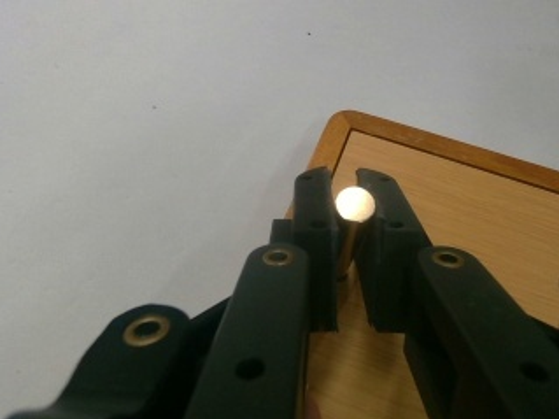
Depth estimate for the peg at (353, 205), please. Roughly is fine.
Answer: Approximately 0.09m.
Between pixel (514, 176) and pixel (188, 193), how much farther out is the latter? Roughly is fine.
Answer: 0.02m behind.
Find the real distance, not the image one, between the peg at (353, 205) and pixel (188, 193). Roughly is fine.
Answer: roughly 0.08m
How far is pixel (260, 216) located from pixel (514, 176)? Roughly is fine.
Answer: I get 0.09m.
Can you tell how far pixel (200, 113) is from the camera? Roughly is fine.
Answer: The camera is 0.17m from pixel (200, 113).
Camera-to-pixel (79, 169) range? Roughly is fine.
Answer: Somewhere near 0.15m.
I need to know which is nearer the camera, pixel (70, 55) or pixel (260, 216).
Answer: Closer: pixel (260, 216)
